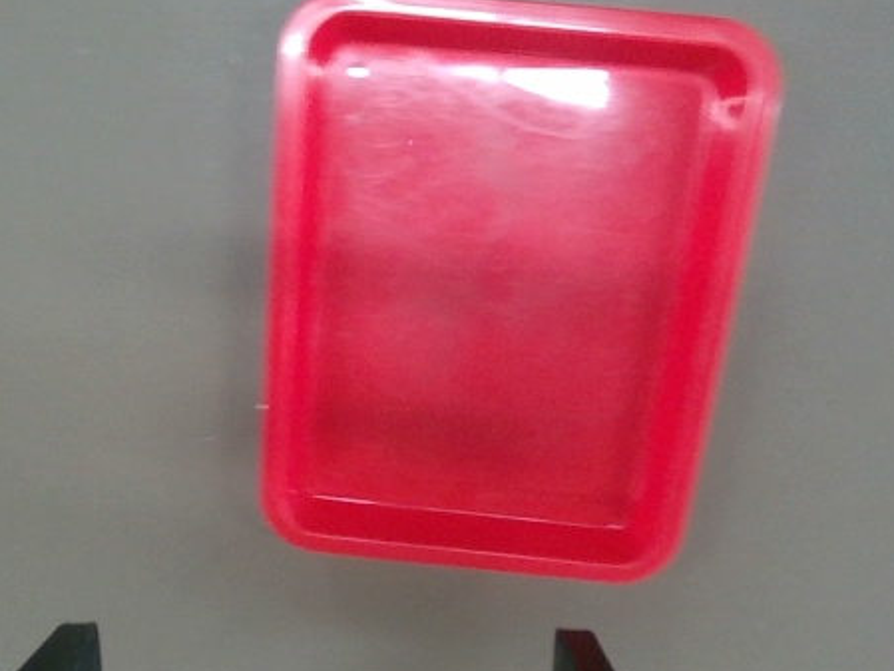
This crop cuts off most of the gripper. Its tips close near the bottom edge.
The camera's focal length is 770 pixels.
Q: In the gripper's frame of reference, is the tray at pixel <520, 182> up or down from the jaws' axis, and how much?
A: In the gripper frame, the vertical correction needed to align with the tray at pixel <520, 182> is 133 mm up.
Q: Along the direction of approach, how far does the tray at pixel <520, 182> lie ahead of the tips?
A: Only counting the approach direction, the tray at pixel <520, 182> is forward of the fingertip plane by 301 mm.
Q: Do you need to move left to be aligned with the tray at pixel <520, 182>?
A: No
